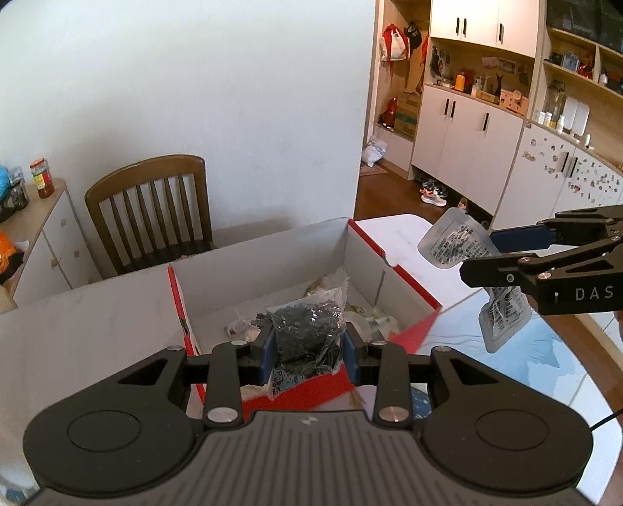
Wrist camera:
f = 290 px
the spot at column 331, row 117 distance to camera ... 1.14 m.
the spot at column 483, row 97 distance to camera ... 1.75 m.
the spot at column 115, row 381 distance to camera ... 0.06 m.
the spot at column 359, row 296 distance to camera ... 0.47 m.
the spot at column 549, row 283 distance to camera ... 0.10 m.
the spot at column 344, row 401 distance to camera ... 0.33 m.
